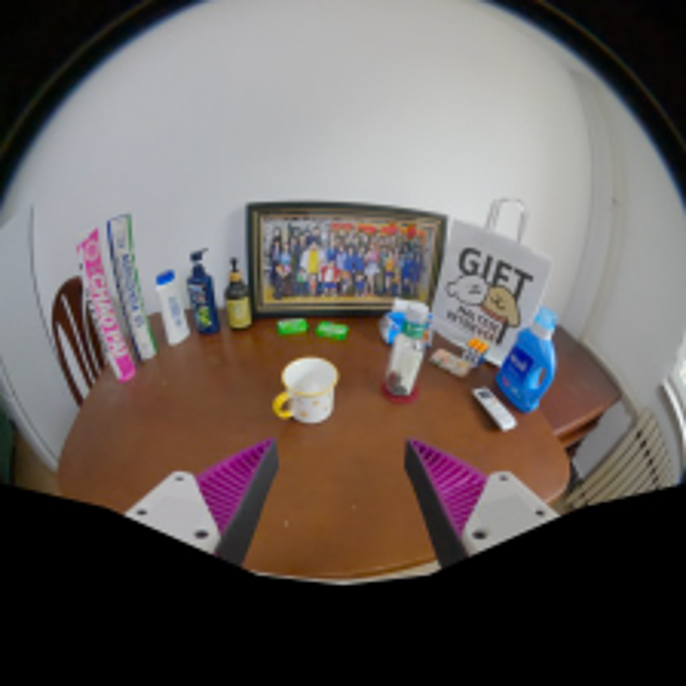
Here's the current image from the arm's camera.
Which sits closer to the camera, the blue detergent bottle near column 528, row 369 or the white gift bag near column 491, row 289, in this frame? The blue detergent bottle is closer.
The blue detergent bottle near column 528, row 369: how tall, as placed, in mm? It's 218 mm tall.
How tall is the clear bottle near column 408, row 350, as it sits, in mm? Its top is 196 mm up.
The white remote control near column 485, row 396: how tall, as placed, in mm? It stands 21 mm high.
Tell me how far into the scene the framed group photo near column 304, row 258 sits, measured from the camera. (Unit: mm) Approximately 737 mm.
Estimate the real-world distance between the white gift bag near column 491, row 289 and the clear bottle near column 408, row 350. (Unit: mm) Somewhere around 335 mm.
